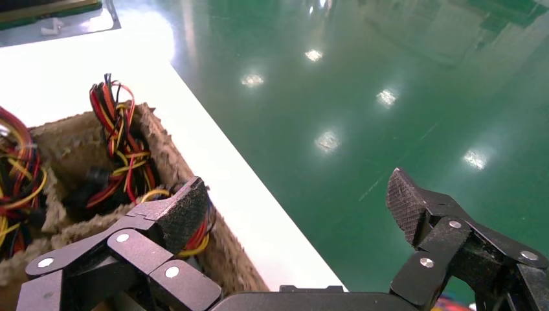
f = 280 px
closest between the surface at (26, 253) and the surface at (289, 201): surface at (26, 253)
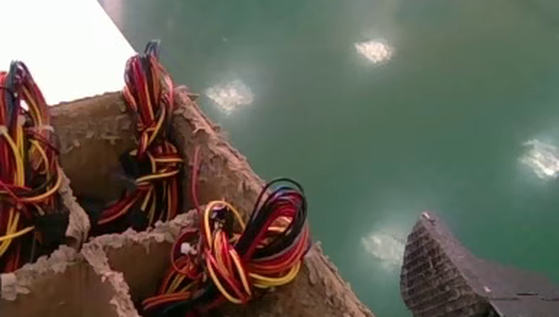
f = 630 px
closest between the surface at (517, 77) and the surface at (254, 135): surface at (254, 135)
